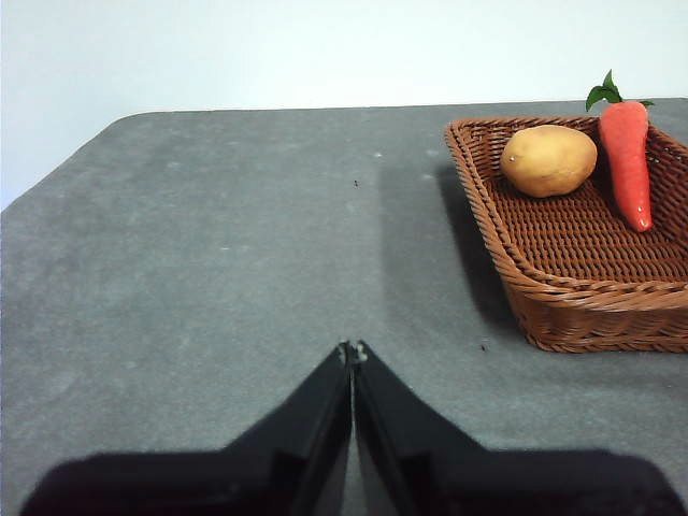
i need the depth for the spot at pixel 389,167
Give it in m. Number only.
0.543
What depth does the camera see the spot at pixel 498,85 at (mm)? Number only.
736
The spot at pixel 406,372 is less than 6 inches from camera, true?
No
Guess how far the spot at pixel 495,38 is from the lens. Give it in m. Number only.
0.699
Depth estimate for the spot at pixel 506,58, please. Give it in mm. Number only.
716
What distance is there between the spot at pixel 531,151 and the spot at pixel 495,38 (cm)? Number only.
37.3
